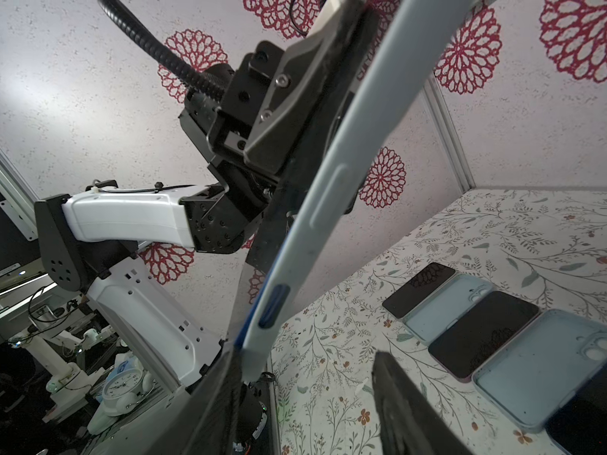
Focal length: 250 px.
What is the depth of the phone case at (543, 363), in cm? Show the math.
True size ≈ 15.2 cm
Endpoints: (500, 409), (587, 319)
Size in the image = √((587 - 500)² + (409 - 319)²) = 125 px
Depth = focal length · true size / size in the image = 250 · 15.2 / 125 = 30.4 cm
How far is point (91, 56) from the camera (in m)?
0.579
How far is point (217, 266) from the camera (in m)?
0.706
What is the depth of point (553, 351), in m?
0.300
